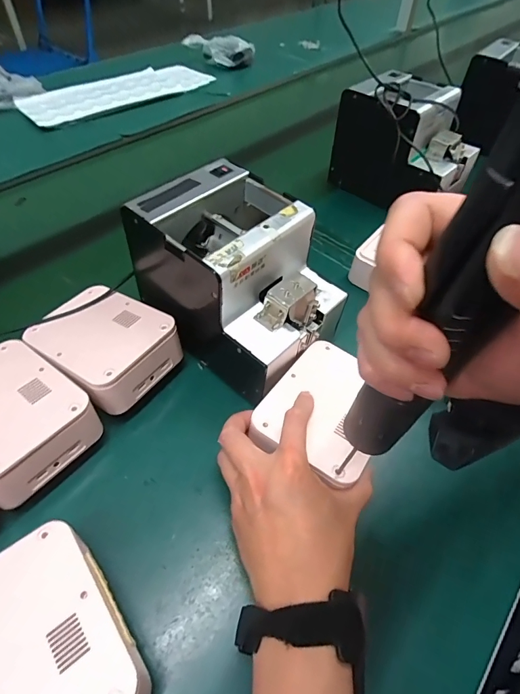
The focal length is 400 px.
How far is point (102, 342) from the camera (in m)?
0.368
